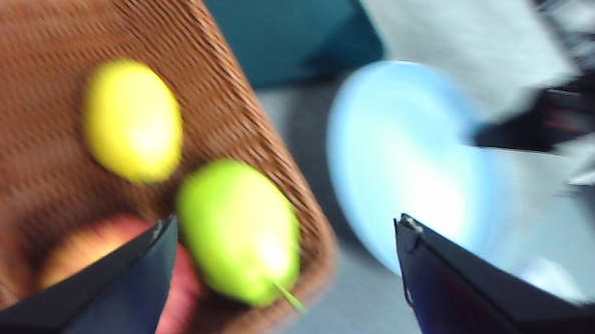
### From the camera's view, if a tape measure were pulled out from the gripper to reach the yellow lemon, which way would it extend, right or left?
left

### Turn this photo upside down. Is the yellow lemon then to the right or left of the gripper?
right

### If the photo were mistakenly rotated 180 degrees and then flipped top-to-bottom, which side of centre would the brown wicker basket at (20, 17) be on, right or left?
right

